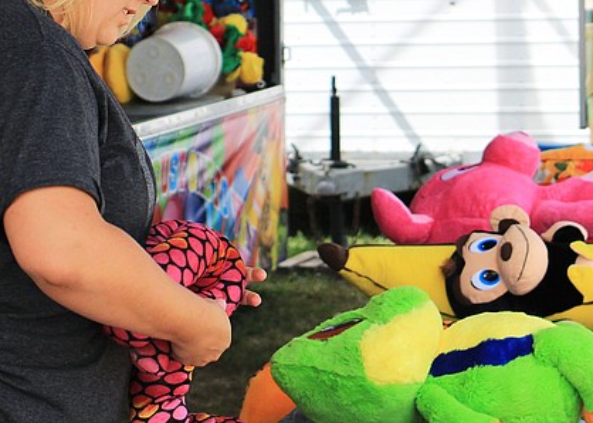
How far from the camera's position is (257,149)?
6290mm

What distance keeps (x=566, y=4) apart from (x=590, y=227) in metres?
4.14

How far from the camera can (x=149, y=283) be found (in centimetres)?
151

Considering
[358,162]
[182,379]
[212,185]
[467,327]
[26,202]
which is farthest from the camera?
[358,162]

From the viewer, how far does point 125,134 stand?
64.1 inches

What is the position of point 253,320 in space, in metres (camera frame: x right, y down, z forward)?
(-0.20, 0.49, 6.15)

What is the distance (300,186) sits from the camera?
7.39 meters

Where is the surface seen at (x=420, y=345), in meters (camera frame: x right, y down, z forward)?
(0.24, 0.26, 2.67)

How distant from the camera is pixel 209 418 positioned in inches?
83.4

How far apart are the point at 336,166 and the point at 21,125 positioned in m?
5.92

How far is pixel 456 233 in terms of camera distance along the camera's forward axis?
12.0ft

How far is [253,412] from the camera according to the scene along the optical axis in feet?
9.99

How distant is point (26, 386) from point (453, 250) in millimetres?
1846

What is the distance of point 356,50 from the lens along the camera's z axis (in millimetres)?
7812

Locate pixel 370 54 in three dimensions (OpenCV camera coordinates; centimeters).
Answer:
(43, -90, 780)

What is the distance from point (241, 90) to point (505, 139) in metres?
2.39

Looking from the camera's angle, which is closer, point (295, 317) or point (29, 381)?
point (29, 381)

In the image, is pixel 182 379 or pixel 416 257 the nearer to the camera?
pixel 182 379

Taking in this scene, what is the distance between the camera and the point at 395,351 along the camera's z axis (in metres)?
2.64

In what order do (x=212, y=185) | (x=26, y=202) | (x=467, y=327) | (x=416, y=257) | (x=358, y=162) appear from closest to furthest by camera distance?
(x=26, y=202)
(x=467, y=327)
(x=416, y=257)
(x=212, y=185)
(x=358, y=162)

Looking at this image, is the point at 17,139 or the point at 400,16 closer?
the point at 17,139

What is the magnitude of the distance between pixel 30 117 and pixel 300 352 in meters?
1.38

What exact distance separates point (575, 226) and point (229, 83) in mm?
3133
